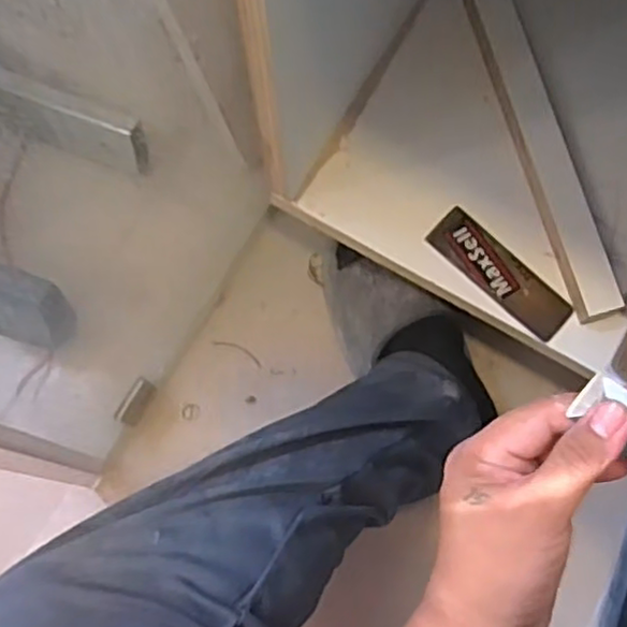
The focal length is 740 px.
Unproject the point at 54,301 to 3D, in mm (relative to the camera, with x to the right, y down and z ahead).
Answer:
(-222, -6, 695)

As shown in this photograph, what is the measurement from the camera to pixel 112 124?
0.779 m

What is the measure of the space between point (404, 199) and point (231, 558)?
341 millimetres

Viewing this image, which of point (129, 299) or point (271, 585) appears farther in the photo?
point (129, 299)

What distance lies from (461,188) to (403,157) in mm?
56

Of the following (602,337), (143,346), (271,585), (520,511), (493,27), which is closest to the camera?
(520,511)

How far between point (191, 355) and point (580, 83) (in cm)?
43.6

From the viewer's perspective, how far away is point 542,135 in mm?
626

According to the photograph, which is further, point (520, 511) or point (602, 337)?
point (602, 337)

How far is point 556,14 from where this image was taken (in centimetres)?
66.8

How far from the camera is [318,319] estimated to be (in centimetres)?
74.9

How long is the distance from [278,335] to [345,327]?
73 millimetres

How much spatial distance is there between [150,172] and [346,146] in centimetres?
25.2

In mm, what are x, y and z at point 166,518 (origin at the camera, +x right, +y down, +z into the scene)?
(-88, 125, 454)

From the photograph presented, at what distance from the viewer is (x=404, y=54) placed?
2.222 ft

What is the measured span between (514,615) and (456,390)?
32.0 cm

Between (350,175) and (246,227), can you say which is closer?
(350,175)

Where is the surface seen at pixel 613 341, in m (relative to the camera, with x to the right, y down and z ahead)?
(0.252, 0.023, 0.596)

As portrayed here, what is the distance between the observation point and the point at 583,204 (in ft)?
1.996

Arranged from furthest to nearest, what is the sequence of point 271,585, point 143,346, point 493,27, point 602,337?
point 143,346 → point 493,27 → point 602,337 → point 271,585

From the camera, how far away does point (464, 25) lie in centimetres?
68.2

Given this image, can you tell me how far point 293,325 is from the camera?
2.459ft

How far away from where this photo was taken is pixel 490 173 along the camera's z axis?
2.150ft
